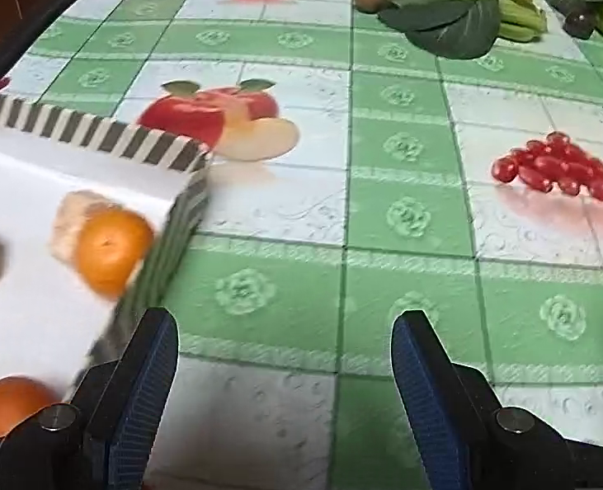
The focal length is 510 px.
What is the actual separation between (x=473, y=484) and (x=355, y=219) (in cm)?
16.6

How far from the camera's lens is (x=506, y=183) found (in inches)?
9.73

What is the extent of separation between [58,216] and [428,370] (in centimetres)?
15.4

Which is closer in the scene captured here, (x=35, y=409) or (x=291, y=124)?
(x=35, y=409)

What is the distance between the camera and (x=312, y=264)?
0.697 feet

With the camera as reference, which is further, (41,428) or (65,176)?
(65,176)

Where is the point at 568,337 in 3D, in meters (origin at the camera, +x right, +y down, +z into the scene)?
(0.112, 0.041, 0.190)

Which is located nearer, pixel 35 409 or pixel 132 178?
pixel 35 409

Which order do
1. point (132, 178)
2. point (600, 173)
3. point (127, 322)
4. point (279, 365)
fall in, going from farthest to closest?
point (600, 173) → point (132, 178) → point (279, 365) → point (127, 322)

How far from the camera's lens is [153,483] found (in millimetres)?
149

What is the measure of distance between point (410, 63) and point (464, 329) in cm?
19.8

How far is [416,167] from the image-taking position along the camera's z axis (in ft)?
0.826

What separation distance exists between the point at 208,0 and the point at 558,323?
348 millimetres

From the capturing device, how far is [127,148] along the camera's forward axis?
21.2cm

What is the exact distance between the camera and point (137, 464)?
84 mm

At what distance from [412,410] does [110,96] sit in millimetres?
263

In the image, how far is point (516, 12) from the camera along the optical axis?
334mm

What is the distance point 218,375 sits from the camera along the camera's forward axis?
177 millimetres

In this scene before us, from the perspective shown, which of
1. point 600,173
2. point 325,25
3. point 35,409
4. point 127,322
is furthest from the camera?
point 325,25

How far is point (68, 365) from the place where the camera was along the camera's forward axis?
170mm

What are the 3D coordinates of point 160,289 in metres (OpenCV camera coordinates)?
(-0.053, 0.017, 0.187)

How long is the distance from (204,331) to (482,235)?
0.130 metres

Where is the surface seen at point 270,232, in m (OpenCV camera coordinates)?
(-0.013, -0.006, 0.223)
